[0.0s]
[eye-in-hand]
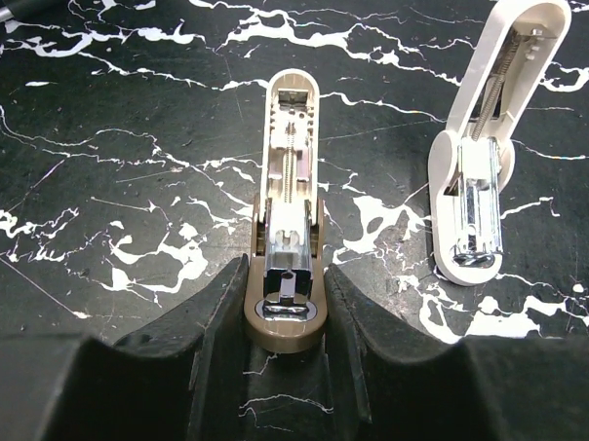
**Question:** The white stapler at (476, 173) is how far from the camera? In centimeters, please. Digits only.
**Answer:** 16.1

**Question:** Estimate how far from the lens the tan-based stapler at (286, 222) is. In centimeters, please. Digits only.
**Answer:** 13.3

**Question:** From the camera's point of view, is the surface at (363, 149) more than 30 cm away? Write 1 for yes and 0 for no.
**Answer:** 0

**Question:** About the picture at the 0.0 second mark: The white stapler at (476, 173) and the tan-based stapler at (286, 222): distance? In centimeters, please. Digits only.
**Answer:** 8.7

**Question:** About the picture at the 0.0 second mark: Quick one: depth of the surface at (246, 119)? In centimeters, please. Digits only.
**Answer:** 18.4

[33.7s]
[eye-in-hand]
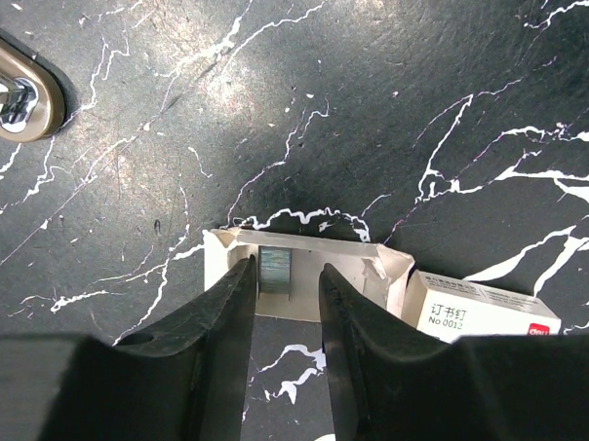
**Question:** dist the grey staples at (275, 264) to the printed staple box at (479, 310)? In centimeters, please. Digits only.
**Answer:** 7.7

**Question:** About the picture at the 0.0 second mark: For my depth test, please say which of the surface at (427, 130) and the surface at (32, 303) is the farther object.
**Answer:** surface at (427, 130)

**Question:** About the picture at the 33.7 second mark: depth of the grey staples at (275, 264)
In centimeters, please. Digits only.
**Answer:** 15.0

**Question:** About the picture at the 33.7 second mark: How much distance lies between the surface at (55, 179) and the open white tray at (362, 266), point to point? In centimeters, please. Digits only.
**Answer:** 12.2

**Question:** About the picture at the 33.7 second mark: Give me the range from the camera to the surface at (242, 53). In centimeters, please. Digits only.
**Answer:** 12.8

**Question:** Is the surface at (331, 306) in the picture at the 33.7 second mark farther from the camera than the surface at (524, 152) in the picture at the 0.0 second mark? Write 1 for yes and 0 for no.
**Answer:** 0

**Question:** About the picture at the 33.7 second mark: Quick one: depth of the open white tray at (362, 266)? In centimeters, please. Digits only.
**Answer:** 15.1

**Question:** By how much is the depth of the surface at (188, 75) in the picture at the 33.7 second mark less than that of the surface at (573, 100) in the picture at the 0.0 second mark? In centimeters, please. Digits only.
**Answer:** 7.0

